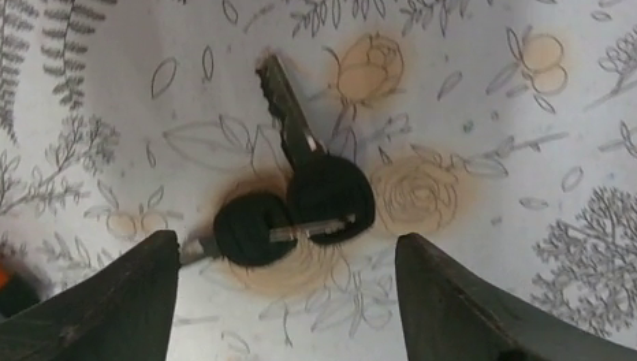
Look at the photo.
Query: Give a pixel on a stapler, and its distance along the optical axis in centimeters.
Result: No stapler in this image.
Query: Point to the floral tablecloth, then give the depth in centimeters.
Result: <593, 4>, 14.9 cm
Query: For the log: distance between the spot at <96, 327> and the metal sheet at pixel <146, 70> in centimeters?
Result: Metal sheet not visible.
Query: What's the camera depth reading for the spot at <321, 70> in centimeters?
Result: About 15.8 cm.
